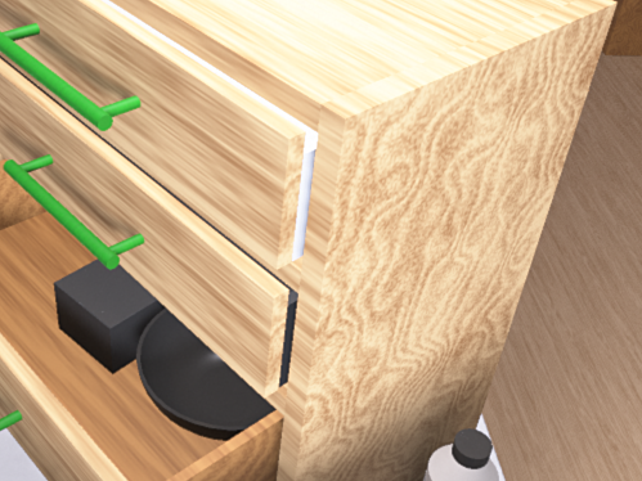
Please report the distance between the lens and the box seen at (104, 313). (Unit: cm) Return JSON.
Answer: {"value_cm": 70}
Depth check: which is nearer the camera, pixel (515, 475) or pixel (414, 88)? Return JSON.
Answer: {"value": "pixel (414, 88)"}
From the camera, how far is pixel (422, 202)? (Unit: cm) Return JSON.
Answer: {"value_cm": 53}
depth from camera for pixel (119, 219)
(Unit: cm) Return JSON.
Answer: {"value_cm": 63}
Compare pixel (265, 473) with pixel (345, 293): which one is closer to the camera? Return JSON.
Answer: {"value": "pixel (345, 293)"}
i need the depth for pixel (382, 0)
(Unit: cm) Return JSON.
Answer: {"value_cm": 55}
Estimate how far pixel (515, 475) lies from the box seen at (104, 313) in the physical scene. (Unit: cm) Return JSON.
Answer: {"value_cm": 127}
